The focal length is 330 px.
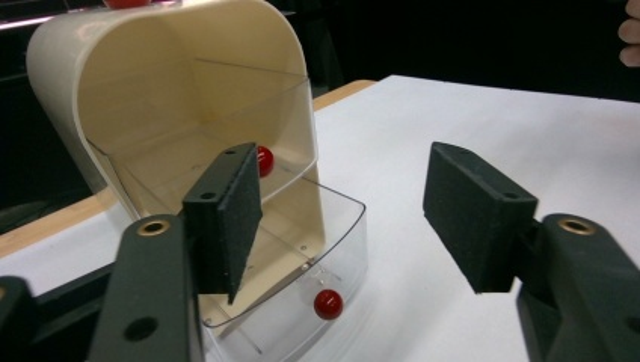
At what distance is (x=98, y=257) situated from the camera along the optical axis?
1.087ft

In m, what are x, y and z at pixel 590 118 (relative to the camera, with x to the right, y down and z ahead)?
(0.390, -0.091, 0.467)

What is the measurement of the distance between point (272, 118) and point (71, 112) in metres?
0.093

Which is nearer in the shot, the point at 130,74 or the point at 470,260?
the point at 470,260

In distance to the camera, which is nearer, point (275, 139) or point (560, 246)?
point (560, 246)

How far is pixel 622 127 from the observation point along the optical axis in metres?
0.434

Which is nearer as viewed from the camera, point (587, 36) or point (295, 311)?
point (295, 311)

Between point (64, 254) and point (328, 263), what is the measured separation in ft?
1.018

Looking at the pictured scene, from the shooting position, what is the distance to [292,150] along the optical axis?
21.5 centimetres

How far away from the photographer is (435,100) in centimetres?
59.1

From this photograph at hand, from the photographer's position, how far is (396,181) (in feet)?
1.276

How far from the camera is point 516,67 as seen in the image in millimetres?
992

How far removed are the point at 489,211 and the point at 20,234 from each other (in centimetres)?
53.6

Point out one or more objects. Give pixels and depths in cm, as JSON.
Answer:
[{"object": "cream arched cabinet", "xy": [172, 91], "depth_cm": 30.1}]

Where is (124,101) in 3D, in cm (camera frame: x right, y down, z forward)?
(-16.6, -6.8, 27.7)

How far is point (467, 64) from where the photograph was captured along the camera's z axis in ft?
3.741

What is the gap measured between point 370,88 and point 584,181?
43.6cm

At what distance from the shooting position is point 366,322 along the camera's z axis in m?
0.240
